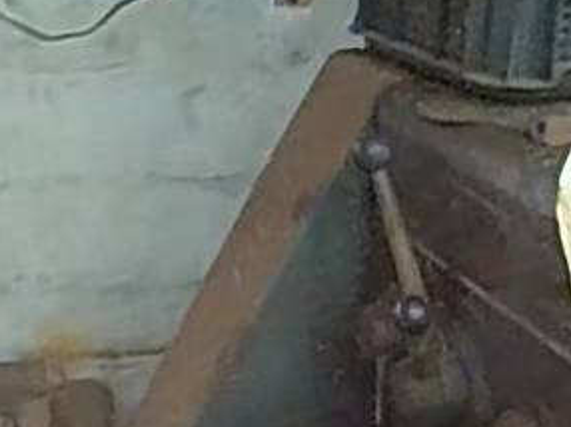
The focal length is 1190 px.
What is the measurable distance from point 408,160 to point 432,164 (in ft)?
0.172

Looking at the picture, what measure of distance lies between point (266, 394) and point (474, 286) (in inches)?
12.68

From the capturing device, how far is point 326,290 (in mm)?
1272

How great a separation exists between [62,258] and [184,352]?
82.6 centimetres

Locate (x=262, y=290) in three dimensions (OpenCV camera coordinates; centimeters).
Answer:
(-2.5, 8.6, 132.9)

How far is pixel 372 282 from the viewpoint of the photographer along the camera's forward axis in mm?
1232

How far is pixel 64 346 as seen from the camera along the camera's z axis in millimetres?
2222

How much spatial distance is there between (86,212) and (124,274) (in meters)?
0.142

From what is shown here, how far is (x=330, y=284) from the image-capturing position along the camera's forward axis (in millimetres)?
1267

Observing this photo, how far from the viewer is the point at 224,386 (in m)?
1.337

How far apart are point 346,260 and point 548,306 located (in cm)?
31.8

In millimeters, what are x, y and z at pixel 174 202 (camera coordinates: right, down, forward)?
(-200, -20, 2168)

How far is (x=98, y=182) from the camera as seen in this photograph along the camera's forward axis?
2.134 meters

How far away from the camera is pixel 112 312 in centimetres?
223.6

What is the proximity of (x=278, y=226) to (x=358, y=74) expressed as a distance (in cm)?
19.3

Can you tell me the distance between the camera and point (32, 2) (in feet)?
6.578

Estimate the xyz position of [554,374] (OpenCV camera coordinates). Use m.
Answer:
(0.225, 0.135, 0.982)

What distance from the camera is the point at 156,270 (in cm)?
221.7
